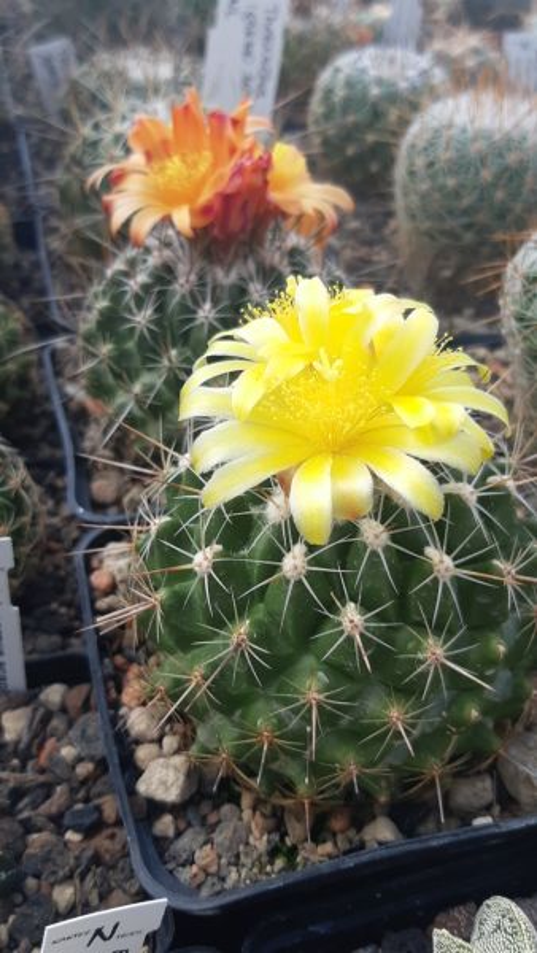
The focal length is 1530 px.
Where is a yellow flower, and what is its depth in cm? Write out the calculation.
Pixel: (336, 405)
Opposite edges: (183, 405), (504, 408)
Size in the image = sqrt((504 - 183)^2 + (408 - 405)^2) = 321 px
Actual size ≈ 4.8 cm
Distance from the camera = focal length * actual size / size in the image = 1530 * 4.8 / 321 = 22.9 cm
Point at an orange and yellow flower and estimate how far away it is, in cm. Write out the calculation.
Pixel: (213, 178)
Opposite edges: (96, 172), (350, 200)
Size in the image = sqrt((350 - 96)^2 + (200 - 172)^2) = 256 px
Actual size ≈ 4.9 cm
Distance from the camera = focal length * actual size / size in the image = 1530 * 4.9 / 256 = 29.3 cm
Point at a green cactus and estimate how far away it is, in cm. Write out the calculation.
Pixel: (167, 323)
Opposite edges: (88, 393), (291, 235)
Size in the image = sqrt((291 - 88)^2 + (393 - 235)^2) = 257 px
Actual size ≈ 5.1 cm
Distance from the camera = focal length * actual size / size in the image = 1530 * 5.1 / 257 = 30.4 cm
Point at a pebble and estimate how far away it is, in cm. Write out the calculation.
Pixel: (169, 780)
Opposite edges: (137, 788), (196, 772)
Size in the image = sqrt((196 - 137)^2 + (788 - 772)^2) = 61 px
Actual size ≈ 1.0 cm
Distance from the camera = focal length * actual size / size in the image = 1530 * 1.0 / 61 = 25.1 cm
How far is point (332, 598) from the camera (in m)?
0.229
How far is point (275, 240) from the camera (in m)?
0.303
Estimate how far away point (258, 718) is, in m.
0.237
